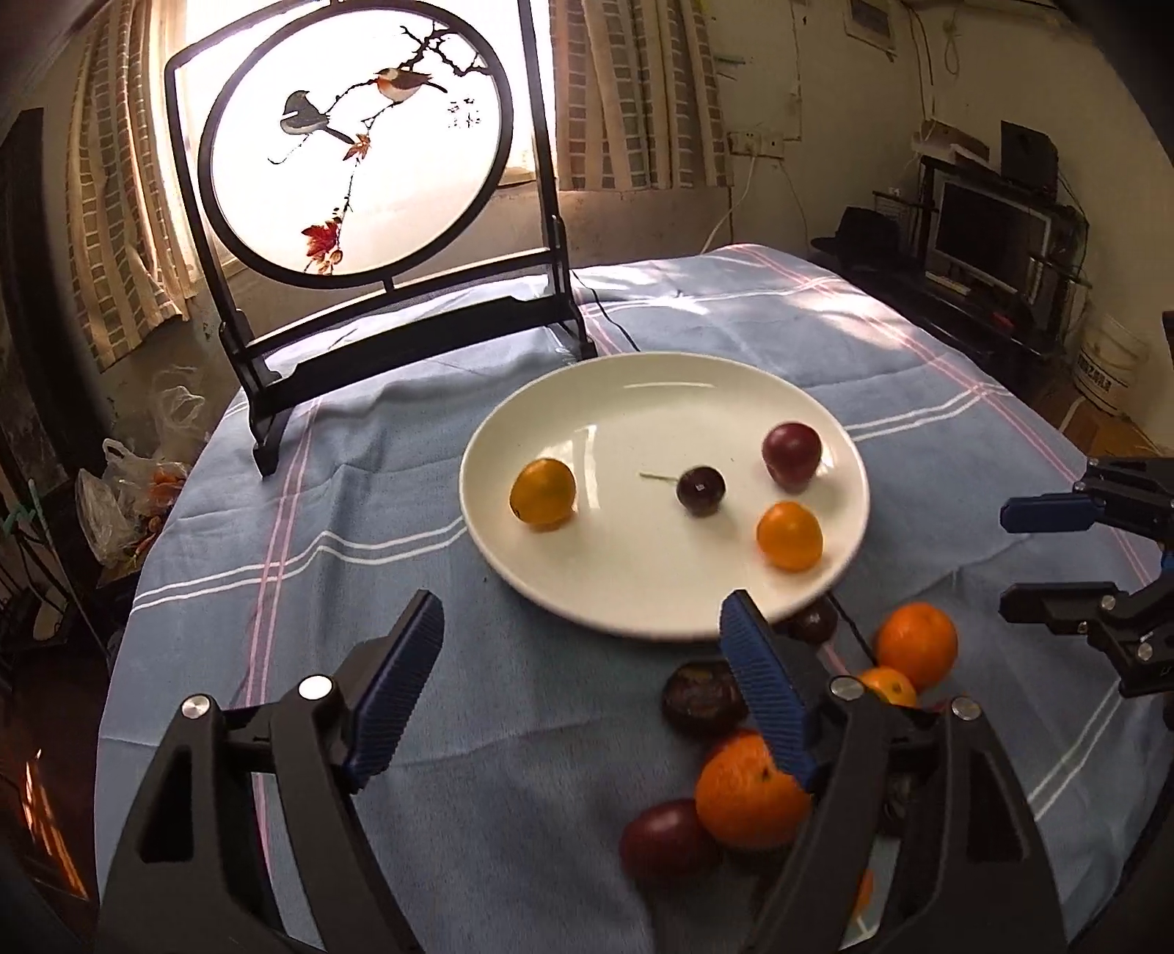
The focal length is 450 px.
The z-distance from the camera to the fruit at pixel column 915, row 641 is 6.1 in.
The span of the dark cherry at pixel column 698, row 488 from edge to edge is 1.1 in.
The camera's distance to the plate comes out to 9.5 in.
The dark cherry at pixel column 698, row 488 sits 10.0 in from the camera.
